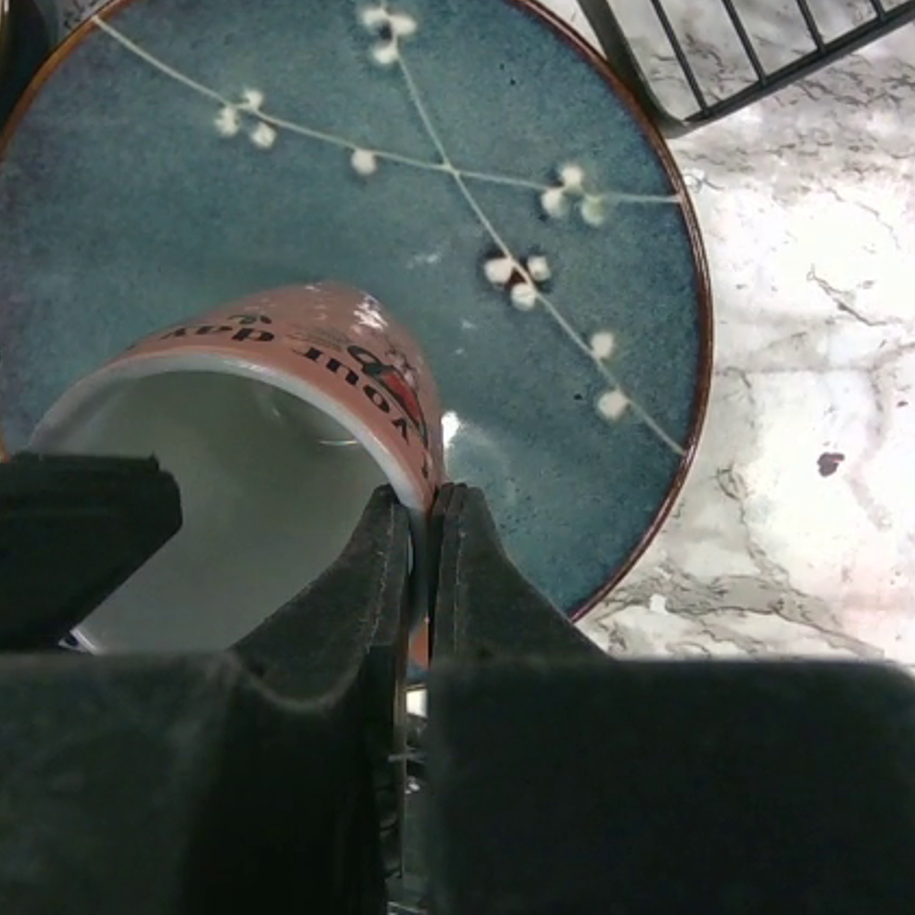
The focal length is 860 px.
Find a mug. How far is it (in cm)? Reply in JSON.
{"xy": [316, 381], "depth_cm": 12.8}
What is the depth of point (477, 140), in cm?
23.3
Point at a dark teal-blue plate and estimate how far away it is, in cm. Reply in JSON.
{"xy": [359, 111], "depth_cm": 23.6}
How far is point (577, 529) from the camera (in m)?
0.247
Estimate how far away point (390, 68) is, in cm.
22.9
